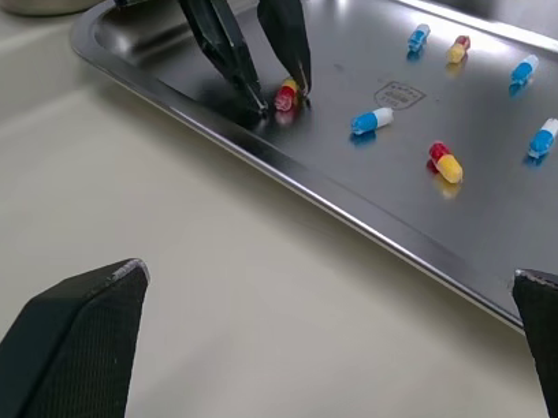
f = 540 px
In this image, pixel [363, 15] is behind pixel [432, 357] by roughly 17.4cm.
Looking through the camera, pixel [209, 250] is about 19.2cm away.
The distance from the camera to pixel [73, 108] is 26.7cm.
From the camera's viewpoint, the closer of pixel [173, 66] and pixel [44, 138] is pixel [44, 138].
Pixel [82, 38] is at a depth of 27.8cm.
